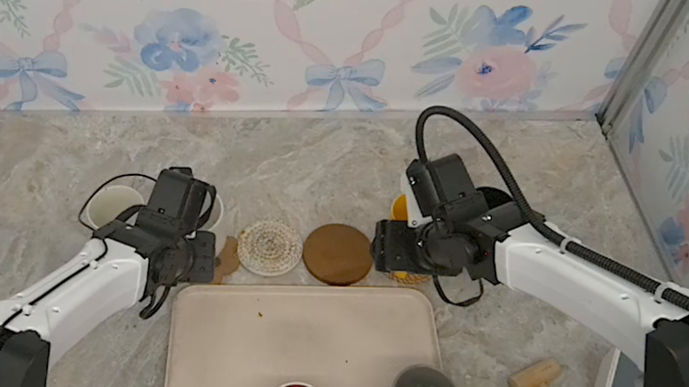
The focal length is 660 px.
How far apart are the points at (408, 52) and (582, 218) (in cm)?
40.0
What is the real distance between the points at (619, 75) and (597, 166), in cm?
17.7
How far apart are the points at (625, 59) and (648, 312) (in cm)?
81.0
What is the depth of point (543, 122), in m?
1.220
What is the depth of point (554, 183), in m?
1.139
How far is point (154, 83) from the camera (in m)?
1.215
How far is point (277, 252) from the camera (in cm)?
103.6
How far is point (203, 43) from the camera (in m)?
1.149
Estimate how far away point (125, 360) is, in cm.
93.0
